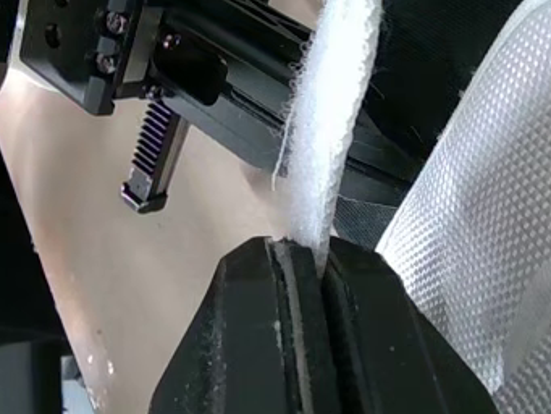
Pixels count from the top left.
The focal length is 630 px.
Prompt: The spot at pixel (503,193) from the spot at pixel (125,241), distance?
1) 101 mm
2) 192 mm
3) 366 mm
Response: 2) 192 mm

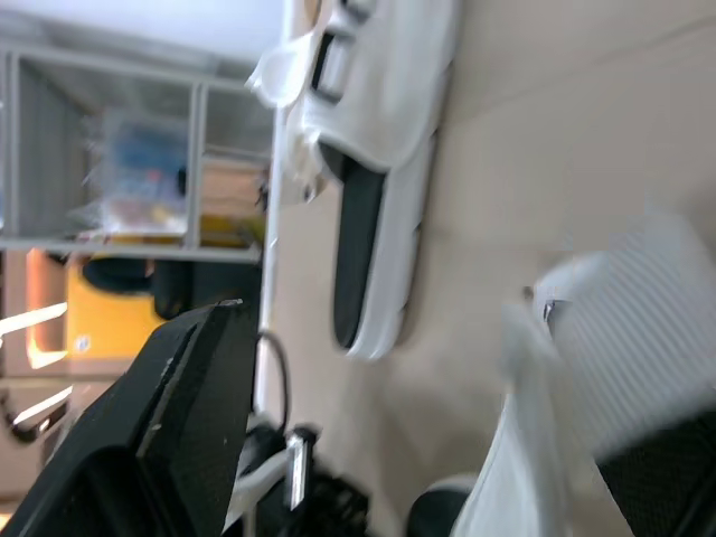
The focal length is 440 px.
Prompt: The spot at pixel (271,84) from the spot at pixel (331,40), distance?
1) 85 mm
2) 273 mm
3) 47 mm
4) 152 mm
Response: 4) 152 mm

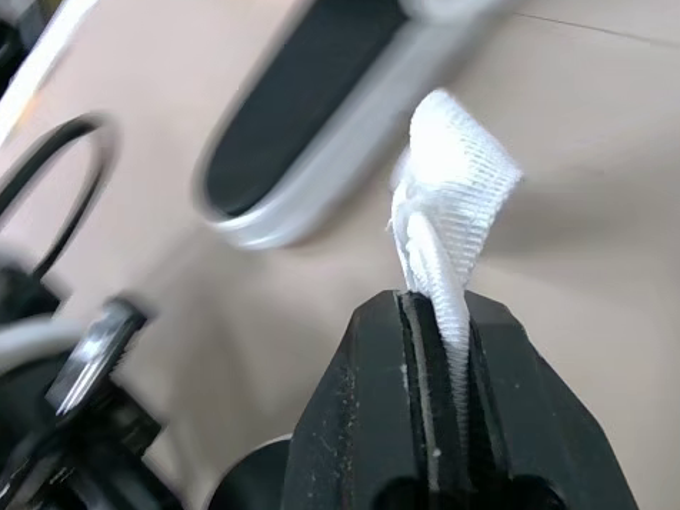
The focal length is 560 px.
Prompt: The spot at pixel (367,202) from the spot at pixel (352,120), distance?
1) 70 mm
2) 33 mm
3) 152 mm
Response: 2) 33 mm

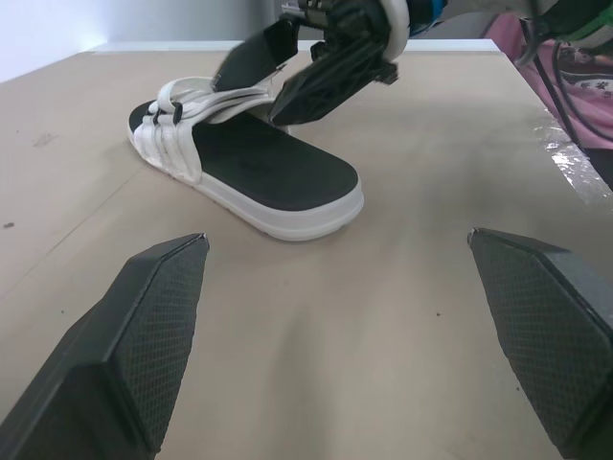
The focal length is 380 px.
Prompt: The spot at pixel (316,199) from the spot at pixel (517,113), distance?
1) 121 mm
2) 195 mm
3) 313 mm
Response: 3) 313 mm

